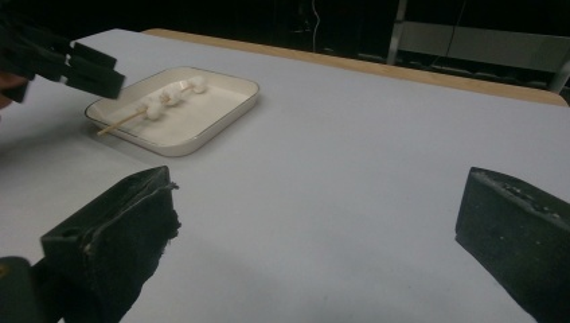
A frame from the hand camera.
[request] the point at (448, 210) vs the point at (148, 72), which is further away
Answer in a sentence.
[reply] Out of the point at (448, 210) and the point at (148, 72), the one further from the camera is the point at (148, 72).
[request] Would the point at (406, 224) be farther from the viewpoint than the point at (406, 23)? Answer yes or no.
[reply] no
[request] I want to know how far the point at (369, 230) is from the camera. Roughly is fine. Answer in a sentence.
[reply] From the lens, the point at (369, 230) is about 20 cm away.
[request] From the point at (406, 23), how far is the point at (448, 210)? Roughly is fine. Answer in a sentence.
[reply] The vector from the point at (406, 23) to the point at (448, 210) has a length of 159 cm.
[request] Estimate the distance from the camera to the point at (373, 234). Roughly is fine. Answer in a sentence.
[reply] The point at (373, 234) sits 20 cm from the camera.
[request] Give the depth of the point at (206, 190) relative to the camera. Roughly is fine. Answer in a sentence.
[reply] The distance from the camera to the point at (206, 190) is 24 cm.
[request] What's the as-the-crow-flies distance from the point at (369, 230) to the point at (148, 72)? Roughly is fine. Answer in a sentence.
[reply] distance from the point at (369, 230) to the point at (148, 72) is roughly 39 cm
